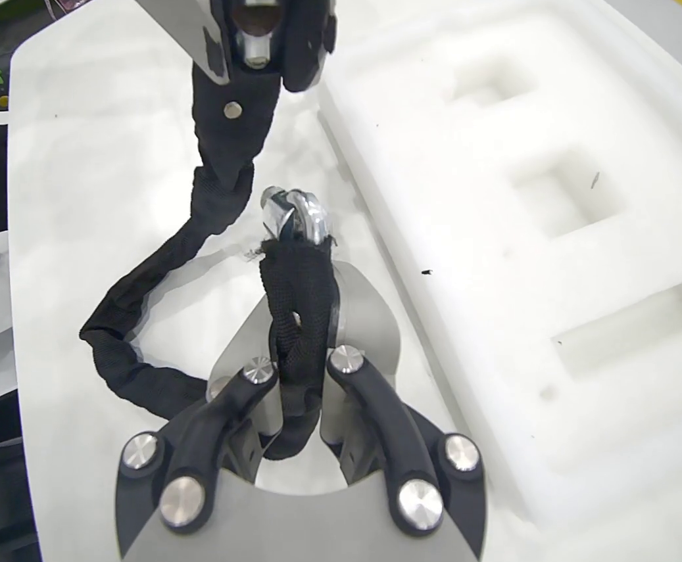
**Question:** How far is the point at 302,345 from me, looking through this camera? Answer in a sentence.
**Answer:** I'd estimate 102 millimeters.

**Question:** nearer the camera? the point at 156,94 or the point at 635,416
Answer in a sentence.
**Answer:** The point at 635,416 sits closer.

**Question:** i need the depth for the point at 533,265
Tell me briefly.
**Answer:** Looks like 175 millimeters.

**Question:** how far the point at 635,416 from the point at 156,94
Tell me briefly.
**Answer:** Estimated: 436 millimeters.

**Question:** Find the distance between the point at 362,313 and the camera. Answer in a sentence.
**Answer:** That's 103 millimeters.

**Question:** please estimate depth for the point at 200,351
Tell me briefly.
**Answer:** Somewhere near 209 millimeters.

